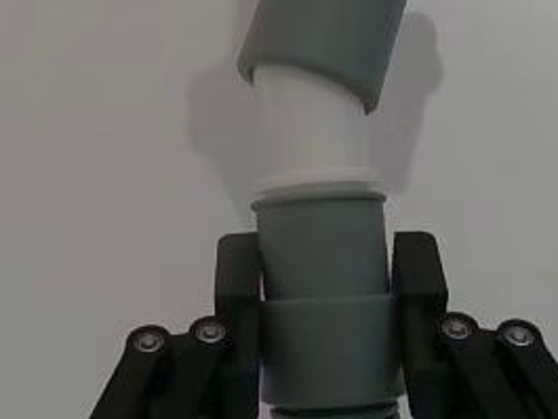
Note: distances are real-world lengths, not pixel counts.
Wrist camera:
Query: The spot at pixel (552,407) to the spot at pixel (222,154), how far? Tell me briefly.
Result: I'd say 0.180 m.
Query: The spot at pixel (5,140) to the spot at pixel (222,348), how far? Tell me briefly.
Result: I'd say 0.188 m.
Query: The spot at pixel (17,154) to the spot at pixel (537,228), how far? Tell me briefly.
Result: I'd say 0.180 m.
